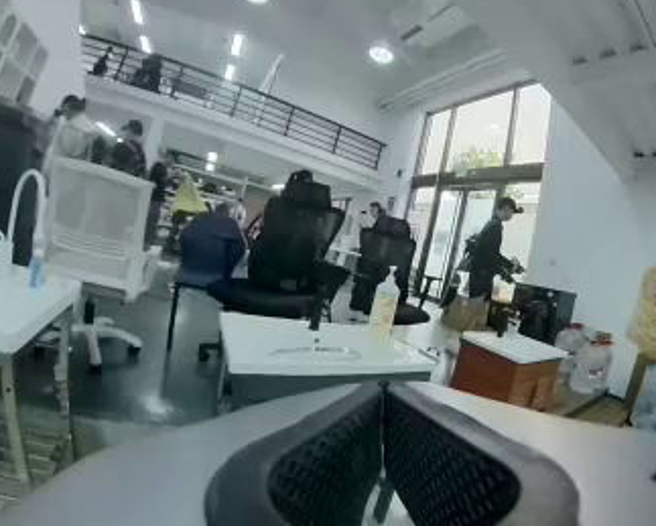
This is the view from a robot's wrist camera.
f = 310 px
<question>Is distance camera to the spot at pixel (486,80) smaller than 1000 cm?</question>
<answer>yes</answer>
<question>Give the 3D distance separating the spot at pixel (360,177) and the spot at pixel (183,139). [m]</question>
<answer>3.930 m</answer>
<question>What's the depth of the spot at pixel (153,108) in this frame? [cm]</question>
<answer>537.1 cm</answer>
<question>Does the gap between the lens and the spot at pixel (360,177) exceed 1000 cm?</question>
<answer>no</answer>
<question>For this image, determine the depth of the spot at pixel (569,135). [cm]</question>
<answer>313.9 cm</answer>
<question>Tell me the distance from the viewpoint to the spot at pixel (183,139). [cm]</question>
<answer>585.9 cm</answer>
